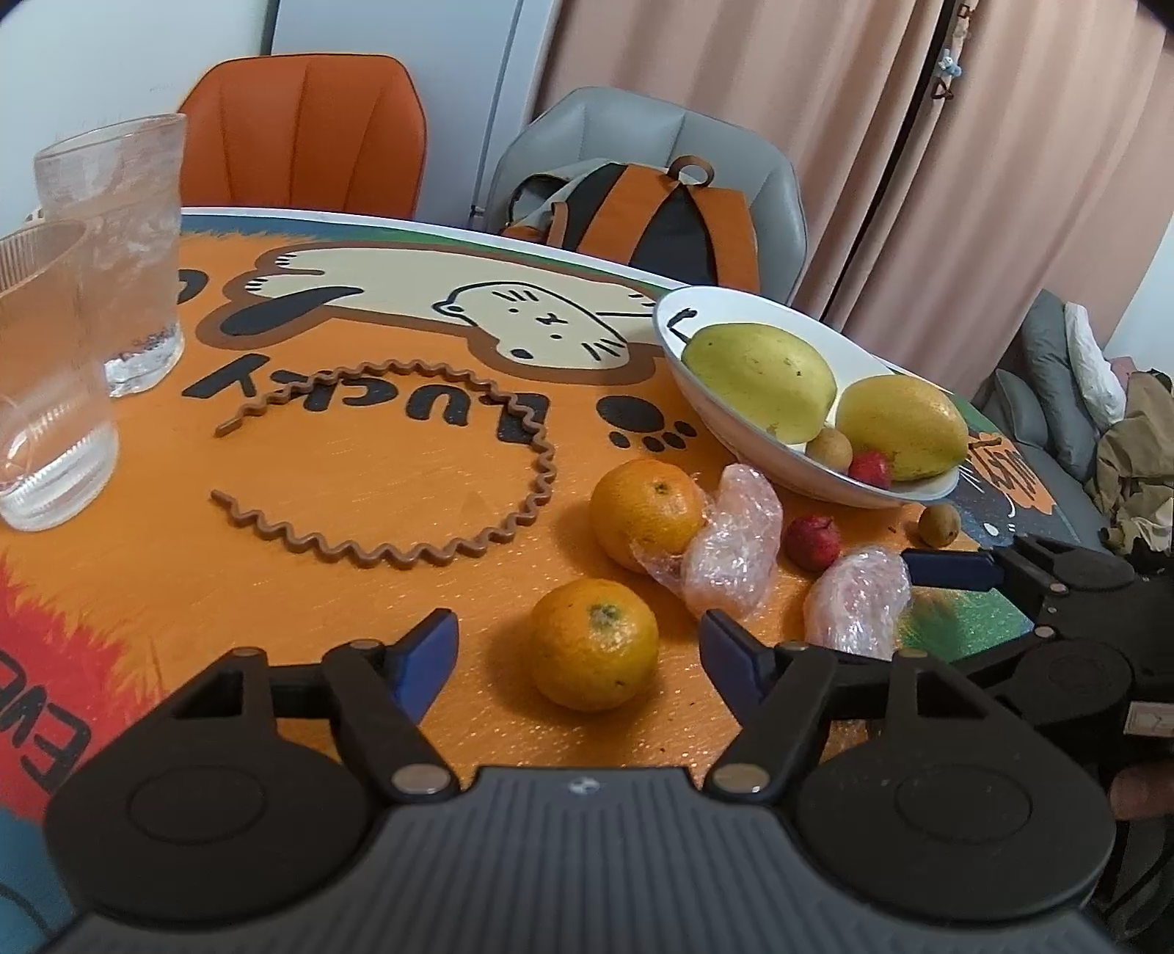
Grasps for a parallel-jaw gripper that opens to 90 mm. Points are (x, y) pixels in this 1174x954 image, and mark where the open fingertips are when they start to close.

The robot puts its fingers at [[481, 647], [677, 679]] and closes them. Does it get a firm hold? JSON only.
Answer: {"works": true}

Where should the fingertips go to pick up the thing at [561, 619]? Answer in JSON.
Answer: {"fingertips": [[496, 615], [671, 708]]}

